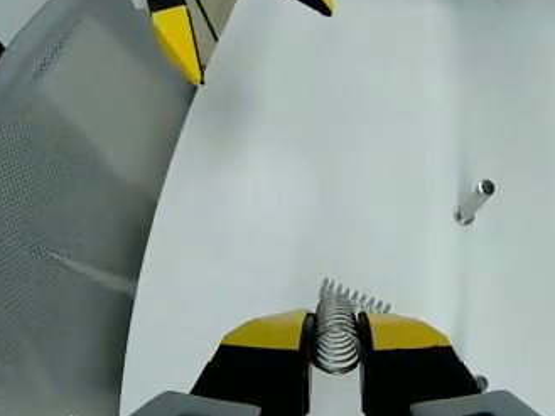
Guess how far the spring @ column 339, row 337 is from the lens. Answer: 4.3 inches
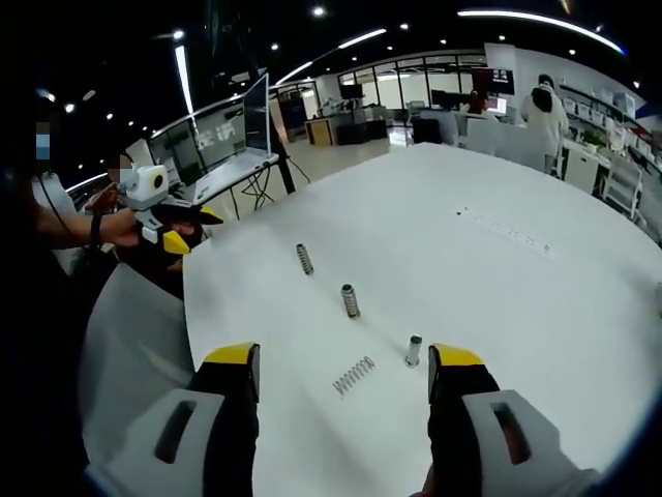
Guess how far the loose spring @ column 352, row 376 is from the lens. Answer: 8.9 inches
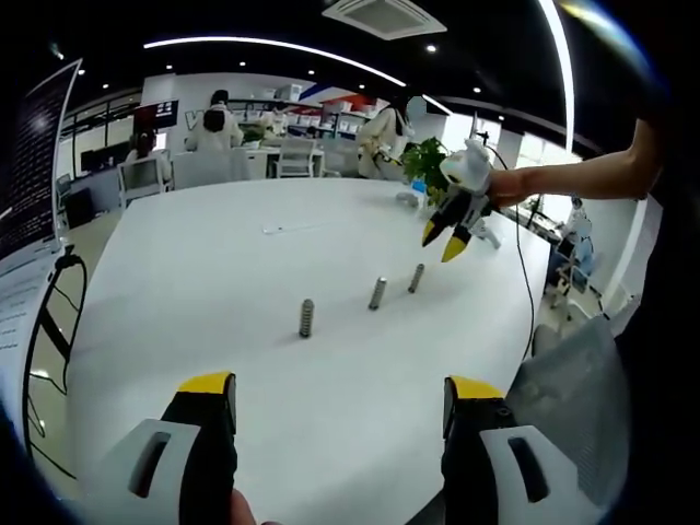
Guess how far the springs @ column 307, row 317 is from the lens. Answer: 10.8 inches
